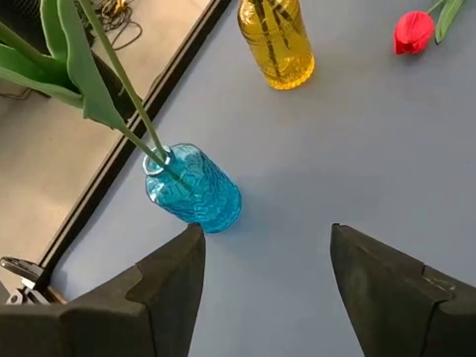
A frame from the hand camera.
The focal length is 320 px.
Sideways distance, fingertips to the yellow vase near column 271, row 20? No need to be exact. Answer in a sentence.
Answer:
The horizontal offset in the image from the tool tip to the yellow vase near column 271, row 20 is 2 centimetres to the right.
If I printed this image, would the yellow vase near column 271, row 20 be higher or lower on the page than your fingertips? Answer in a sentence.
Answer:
In the image, the yellow vase near column 271, row 20 appears higher than the fingertips.
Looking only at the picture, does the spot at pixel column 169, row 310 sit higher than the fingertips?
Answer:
No.
